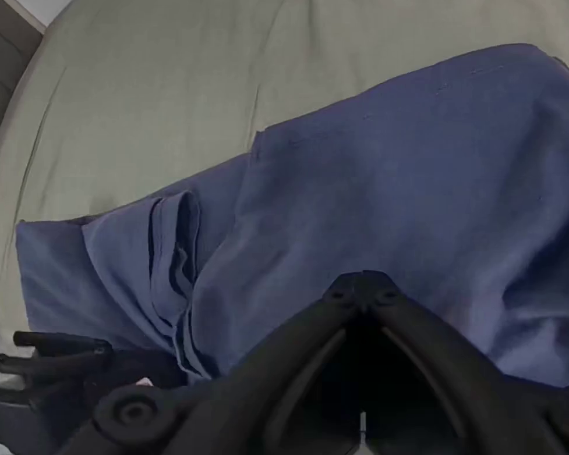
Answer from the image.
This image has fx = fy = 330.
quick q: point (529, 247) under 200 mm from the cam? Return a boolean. true
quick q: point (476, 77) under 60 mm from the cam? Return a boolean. false
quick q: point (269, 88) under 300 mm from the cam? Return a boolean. true
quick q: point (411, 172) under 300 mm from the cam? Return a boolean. true
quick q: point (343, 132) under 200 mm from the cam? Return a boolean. true
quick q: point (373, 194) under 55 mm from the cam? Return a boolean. false
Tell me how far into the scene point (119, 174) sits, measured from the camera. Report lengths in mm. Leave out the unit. 287
